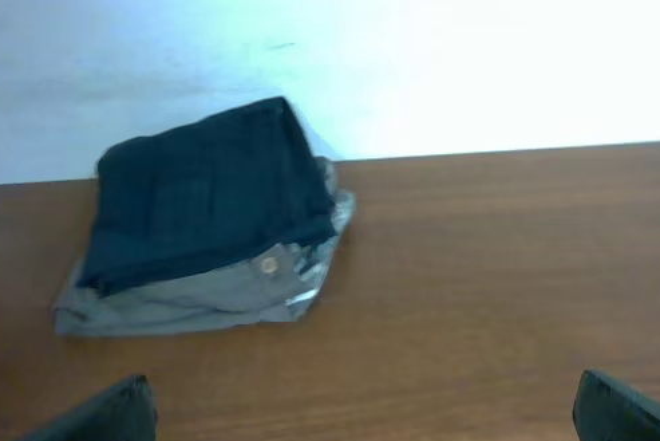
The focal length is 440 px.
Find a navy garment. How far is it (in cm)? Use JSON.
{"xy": [213, 193], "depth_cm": 47.6}
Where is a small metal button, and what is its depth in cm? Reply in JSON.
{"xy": [269, 263], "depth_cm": 40.9}
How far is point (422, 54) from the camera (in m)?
0.56
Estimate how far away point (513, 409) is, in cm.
35.1
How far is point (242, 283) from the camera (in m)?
0.40
